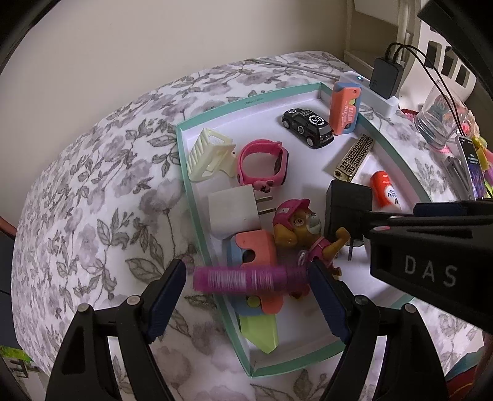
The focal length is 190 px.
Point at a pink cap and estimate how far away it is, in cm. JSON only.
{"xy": [286, 208], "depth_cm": 14.2}
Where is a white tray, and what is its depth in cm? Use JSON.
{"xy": [307, 341], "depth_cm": 12.7}
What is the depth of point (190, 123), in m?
0.23
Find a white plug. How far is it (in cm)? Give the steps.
Location: (233, 212)
Opposite edges: (234, 187), (245, 231)
Apparent size = sqrt((245 - 234)^2 + (231 - 187)^2) = 45 px
Physical size: about 4.0 cm
Depth = focal length * physical size / apparent size = 190 * 4.0 / 45 = 16.9 cm
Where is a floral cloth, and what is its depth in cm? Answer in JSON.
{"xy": [105, 220], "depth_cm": 21.9}
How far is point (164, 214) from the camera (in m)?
0.20
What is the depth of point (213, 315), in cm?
15.2
